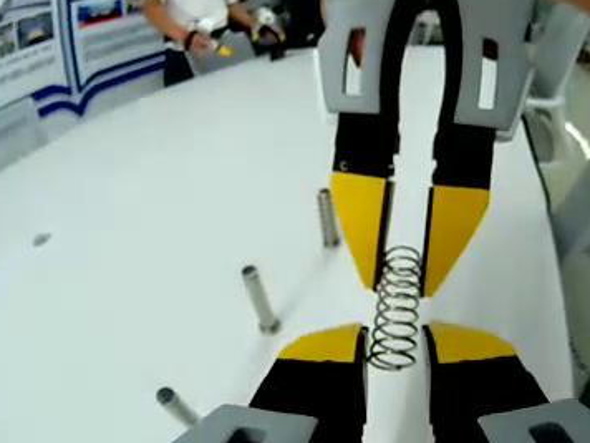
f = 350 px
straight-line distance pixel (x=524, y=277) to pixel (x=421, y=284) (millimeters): 180
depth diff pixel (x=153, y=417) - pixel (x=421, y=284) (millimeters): 75
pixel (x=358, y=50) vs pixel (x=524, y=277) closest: pixel (x=358, y=50)
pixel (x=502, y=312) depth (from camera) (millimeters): 222
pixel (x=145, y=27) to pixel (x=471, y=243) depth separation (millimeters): 1743
